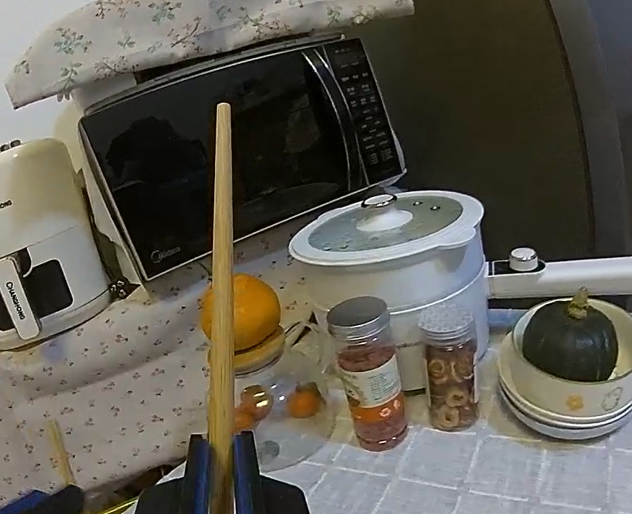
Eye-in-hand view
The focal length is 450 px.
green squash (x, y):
(572, 338)
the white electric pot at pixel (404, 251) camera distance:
43 centimetres
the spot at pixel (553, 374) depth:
35 centimetres
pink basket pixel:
no pink basket in this image
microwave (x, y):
(278, 144)
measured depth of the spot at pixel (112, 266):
67 centimetres
